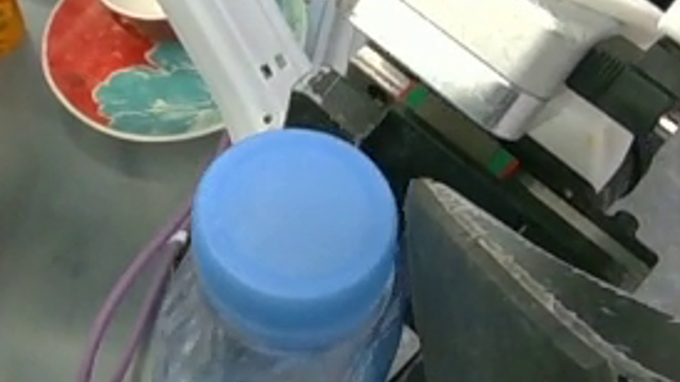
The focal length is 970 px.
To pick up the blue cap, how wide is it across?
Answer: 3.1 cm
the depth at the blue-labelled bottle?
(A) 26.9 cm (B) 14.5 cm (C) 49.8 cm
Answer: B
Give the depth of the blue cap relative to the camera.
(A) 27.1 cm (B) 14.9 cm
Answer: B
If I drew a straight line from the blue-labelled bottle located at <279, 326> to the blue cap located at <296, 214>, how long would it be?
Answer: 1.7 cm
